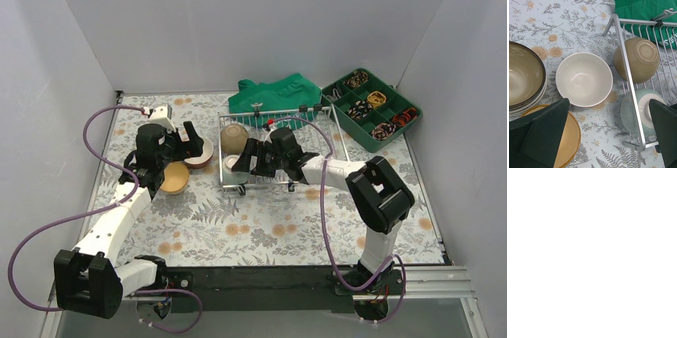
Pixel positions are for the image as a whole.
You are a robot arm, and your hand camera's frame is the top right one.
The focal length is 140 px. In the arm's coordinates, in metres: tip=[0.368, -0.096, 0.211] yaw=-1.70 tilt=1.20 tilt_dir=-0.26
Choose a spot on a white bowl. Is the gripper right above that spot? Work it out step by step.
White bowl: at (584, 78)
Spot straight below the gripper: (584, 115)
Offset right in the image ≈ -0.006 m
Offset up in the image ≈ 0.086 m
Image right, in the arm's axes = (cos(yaw), sin(yaw)) = (cos(-1.70), sin(-1.70)) = (-0.129, -0.992)
Image up, in the arm's axes = (-sin(yaw), cos(yaw)) = (0.992, -0.129)
Move = offset right · image right + offset up · image up = -0.006 · (-0.129, -0.992) + 0.086 · (0.992, -0.129) = (0.086, -0.005) m
Target = tip + move = (0.368, -0.096) + (0.086, -0.005) = (0.454, -0.101) m
Distance to move = √(0.086² + (-0.005)²) = 0.086 m
Lined up (within 0.02 m)? 0.086 ≥ 0.02, so no
